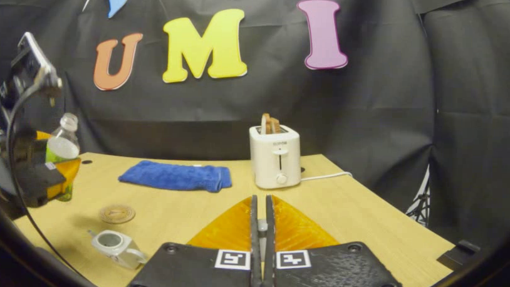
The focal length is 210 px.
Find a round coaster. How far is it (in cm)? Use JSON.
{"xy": [118, 213], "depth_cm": 35.5}
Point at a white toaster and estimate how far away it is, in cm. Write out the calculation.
Pixel: (274, 147)
Opposite edges: (251, 157), (300, 155)
Size in the image = sqrt((300 - 251)^2 + (157 - 155)^2) = 49 px
Physical size: about 12.7 cm
Distance = focal length * physical size / size in the image = 210 * 12.7 / 49 = 54.4 cm
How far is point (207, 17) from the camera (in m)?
0.739
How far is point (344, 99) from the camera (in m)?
0.702
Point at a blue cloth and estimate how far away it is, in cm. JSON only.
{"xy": [151, 173], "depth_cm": 61.3}
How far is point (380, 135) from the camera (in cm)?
66.5
